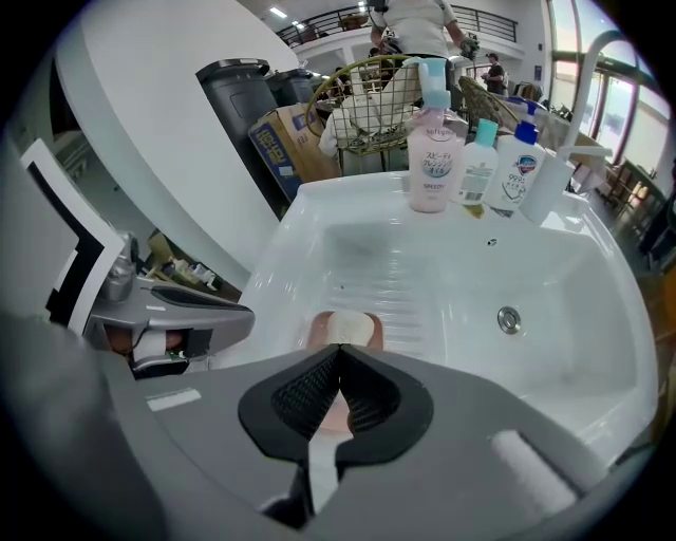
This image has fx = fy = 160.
* **the spot at (x=380, y=291) or the pink soap dish at (x=318, y=329) farther away:** The spot at (x=380, y=291)
* **the white sink at (x=318, y=227)–the spot at (x=380, y=291) distance:** 14.3 cm
* **depth of the white sink at (x=318, y=227):** 26.1 cm
* **the spot at (x=377, y=228) distance from lens:** 24.7 cm
* **the spot at (x=421, y=347) depth:** 16.4 cm
* **the spot at (x=235, y=267) depth from viewpoint:** 44.7 cm
* **estimated depth of the spot at (x=207, y=215):** 31.4 cm
* **camera-to-spot at (x=286, y=292) distance:** 20.0 cm
